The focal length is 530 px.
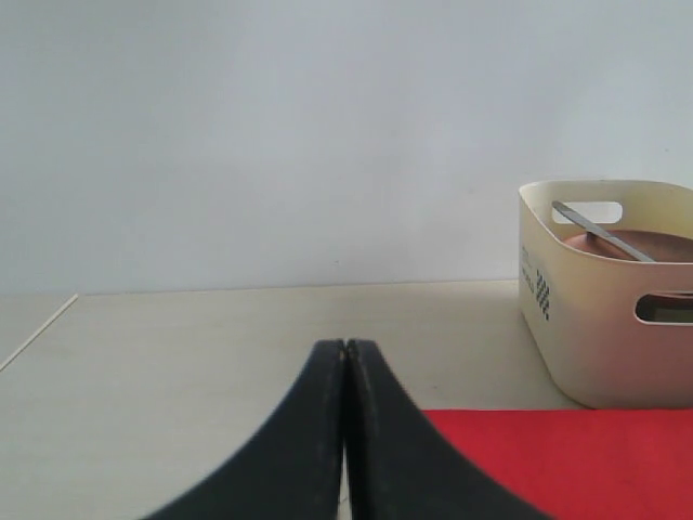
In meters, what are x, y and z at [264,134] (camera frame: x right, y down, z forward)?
(-0.096, -0.121, 0.637)

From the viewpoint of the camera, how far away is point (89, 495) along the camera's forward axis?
15.61 inches

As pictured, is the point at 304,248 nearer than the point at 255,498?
No

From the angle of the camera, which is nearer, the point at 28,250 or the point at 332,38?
the point at 332,38

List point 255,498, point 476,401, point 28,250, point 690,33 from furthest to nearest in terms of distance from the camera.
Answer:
point 28,250
point 690,33
point 476,401
point 255,498

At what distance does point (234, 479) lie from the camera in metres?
0.065

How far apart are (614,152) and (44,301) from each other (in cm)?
74.4

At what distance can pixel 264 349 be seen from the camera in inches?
22.46

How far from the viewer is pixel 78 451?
44.0 cm

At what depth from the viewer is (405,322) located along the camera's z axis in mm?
610

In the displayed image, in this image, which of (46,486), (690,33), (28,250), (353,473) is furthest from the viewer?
(28,250)

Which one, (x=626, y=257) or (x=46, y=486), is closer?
(x=46, y=486)

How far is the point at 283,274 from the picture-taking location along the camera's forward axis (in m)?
0.709

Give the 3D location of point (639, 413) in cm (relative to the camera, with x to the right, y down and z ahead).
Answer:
(23.9, 14.4, 43.7)

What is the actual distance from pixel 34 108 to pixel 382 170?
41.6 centimetres

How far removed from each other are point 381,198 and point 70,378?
39.4 cm

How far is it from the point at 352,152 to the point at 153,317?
31.5cm

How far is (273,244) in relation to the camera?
69.2 centimetres

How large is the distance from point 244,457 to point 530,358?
20.09 inches

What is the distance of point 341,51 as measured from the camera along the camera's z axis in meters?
0.599

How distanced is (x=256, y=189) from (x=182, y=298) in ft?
0.580

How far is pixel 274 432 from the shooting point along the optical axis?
78 millimetres

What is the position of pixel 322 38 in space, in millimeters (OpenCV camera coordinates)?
(-25, -219, 593)
